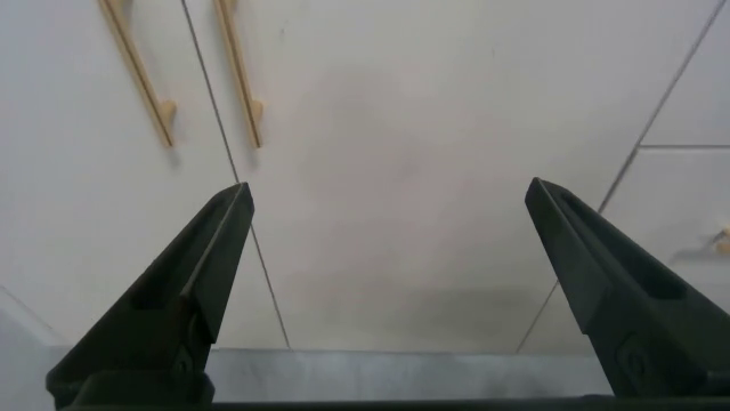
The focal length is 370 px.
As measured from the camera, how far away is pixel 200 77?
30.4 centimetres

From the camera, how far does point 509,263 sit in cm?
46.1

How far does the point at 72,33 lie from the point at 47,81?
58mm

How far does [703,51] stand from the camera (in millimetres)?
282

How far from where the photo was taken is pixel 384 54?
0.939ft

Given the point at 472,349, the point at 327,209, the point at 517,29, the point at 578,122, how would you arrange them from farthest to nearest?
the point at 472,349 > the point at 327,209 > the point at 578,122 > the point at 517,29

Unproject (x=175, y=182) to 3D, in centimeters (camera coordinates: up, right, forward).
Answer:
(2.8, -19.3, 38.5)

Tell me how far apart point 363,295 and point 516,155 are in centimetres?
28.0

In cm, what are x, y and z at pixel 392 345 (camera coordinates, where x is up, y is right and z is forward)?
(-22.6, 5.1, 62.4)

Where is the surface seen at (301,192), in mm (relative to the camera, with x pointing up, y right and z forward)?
(18, -63, 388)

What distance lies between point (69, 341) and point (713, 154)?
92.5 centimetres

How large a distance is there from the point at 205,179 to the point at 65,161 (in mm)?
135

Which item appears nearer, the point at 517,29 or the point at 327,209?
the point at 517,29

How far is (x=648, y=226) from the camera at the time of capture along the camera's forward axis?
0.416 metres

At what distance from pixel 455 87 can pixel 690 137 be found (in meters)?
0.225

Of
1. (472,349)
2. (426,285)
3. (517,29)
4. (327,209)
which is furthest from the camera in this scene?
(472,349)

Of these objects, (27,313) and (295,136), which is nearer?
(295,136)

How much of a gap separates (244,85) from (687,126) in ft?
1.250

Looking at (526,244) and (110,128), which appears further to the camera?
(526,244)

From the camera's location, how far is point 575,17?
265 millimetres

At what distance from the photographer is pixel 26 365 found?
636mm

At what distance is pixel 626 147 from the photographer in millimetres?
341

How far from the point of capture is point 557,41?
0.909 ft
